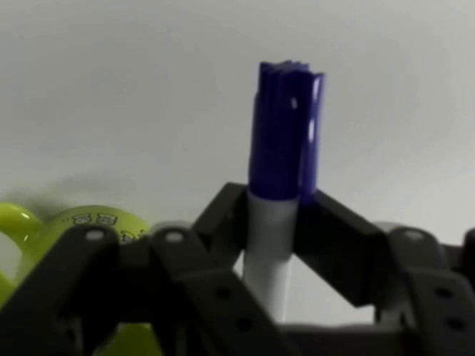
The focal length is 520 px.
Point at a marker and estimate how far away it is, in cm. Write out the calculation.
Pixel: (283, 100)
Edges: (247, 188), (304, 192)
Size in the image = sqrt((304 - 247)^2 + (192 - 188)^2) = 57 px
Physical size: about 1.6 cm
Depth = focal length * physical size / size in the image = 520 * 1.6 / 57 = 14.6 cm
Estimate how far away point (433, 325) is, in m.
0.087
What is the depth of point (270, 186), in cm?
14.6
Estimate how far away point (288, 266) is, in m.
0.154
